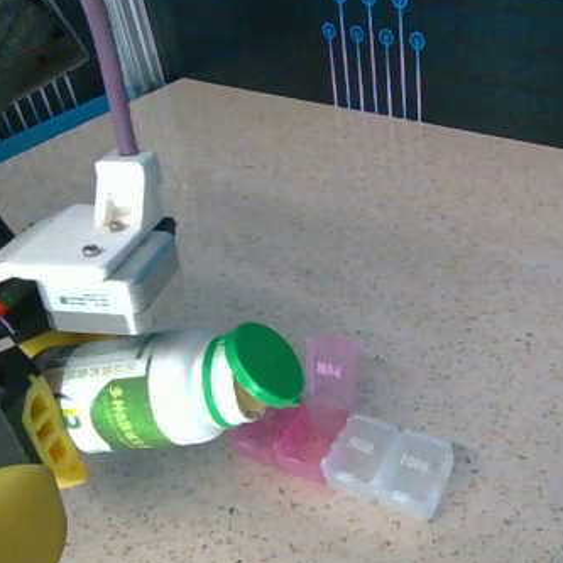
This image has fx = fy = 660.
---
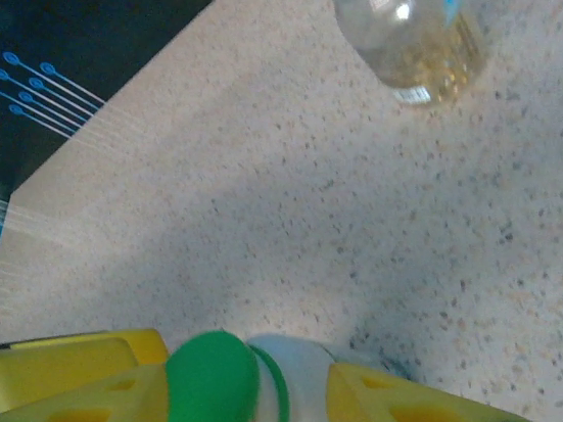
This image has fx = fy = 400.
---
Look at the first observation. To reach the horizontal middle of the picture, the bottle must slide right.
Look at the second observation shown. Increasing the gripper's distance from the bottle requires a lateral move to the left.
